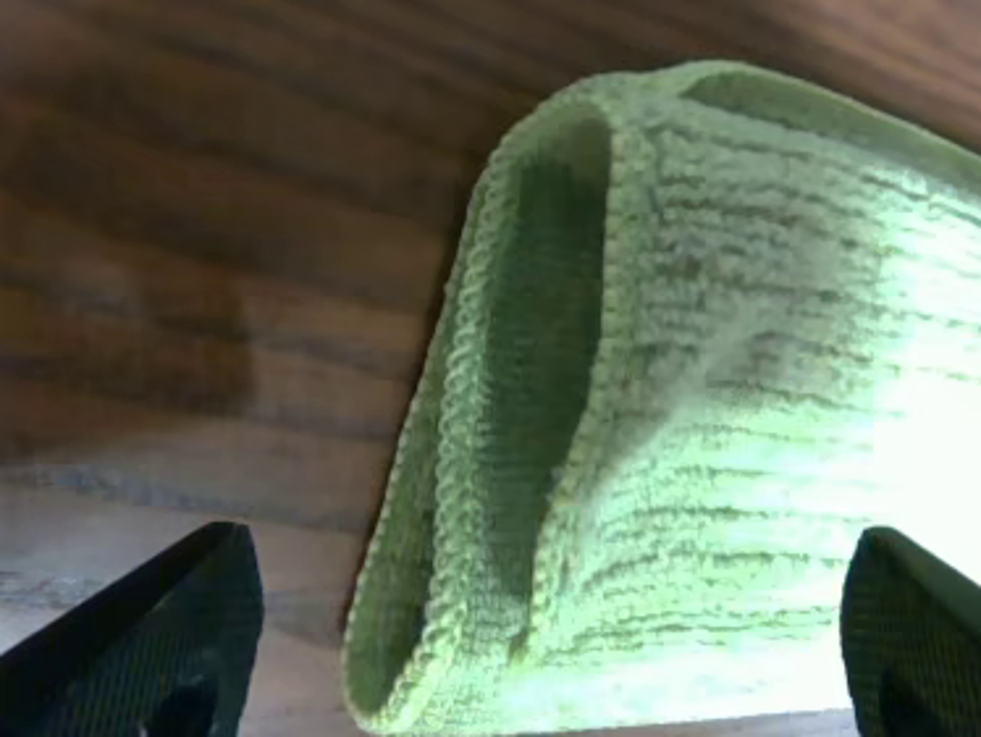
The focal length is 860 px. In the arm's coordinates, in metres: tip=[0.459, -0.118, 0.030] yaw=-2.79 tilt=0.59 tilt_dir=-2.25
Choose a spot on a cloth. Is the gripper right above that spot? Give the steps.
Cloth: pixel (628, 525)
Where the gripper would land: (489, 524)
Offset right in the picture: about 0.018 m
Offset up in the picture: about -0.003 m
Picture right, in the arm's axes = (cos(yaw), sin(yaw)) = (cos(-2.79), sin(-2.79)) = (-0.939, -0.344)
Picture up, in the arm's axes = (-sin(yaw), cos(yaw)) = (0.344, -0.939)
Move = offset right * picture right + offset up * picture up = 0.018 * (-0.939, -0.344) + (-0.003) * (0.344, -0.939) = (-0.018, -0.003) m
Target = tip + move = (0.459, -0.118) + (-0.018, -0.003) = (0.441, -0.121) m
Length of the move = sqrt((-0.018)^2 + (-0.003)^2) = 0.018 m
Lined up (within 0.02 m)? 0.018 < 0.02, so yes
